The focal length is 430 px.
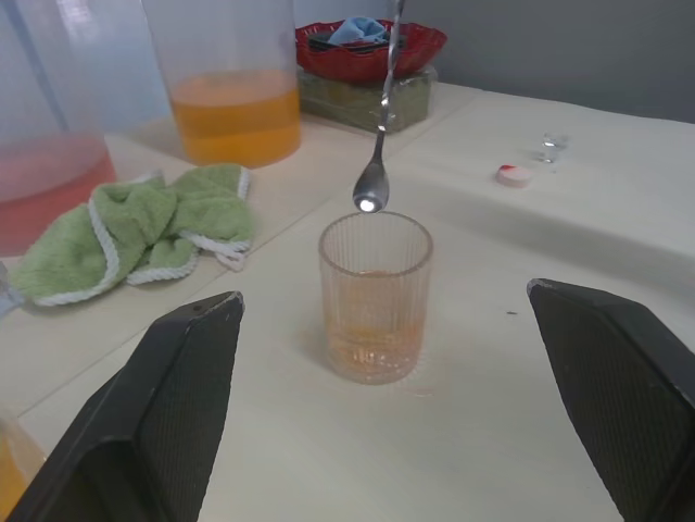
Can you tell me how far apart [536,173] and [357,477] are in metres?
0.404

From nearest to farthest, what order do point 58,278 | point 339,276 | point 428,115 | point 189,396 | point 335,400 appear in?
1. point 189,396
2. point 339,276
3. point 335,400
4. point 58,278
5. point 428,115

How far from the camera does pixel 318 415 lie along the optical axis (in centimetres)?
27.0

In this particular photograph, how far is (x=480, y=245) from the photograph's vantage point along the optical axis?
39.6cm

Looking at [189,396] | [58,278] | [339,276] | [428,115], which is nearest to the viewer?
[189,396]

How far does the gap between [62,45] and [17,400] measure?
309 millimetres

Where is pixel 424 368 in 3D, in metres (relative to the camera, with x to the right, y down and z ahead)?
(0.052, 0.073, 0.294)

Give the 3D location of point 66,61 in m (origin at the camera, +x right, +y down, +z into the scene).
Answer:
(-0.260, -0.184, 0.391)

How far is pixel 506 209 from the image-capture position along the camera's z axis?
44.0 cm

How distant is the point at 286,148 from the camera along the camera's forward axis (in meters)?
0.546

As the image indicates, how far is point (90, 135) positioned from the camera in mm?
425

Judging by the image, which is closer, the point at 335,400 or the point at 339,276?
the point at 339,276

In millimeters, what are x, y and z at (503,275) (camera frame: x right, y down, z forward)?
(131, 12, 361)

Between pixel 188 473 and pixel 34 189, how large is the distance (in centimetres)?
40.9

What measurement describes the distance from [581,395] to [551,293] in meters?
0.022

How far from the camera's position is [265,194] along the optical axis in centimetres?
48.4

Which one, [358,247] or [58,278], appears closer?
[358,247]

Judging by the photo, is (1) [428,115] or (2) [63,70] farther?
(1) [428,115]

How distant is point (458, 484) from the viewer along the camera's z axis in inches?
9.11

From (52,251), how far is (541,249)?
1.375 feet

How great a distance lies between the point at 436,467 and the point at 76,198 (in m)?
0.393

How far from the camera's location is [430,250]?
0.808 feet

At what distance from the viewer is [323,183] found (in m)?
0.502
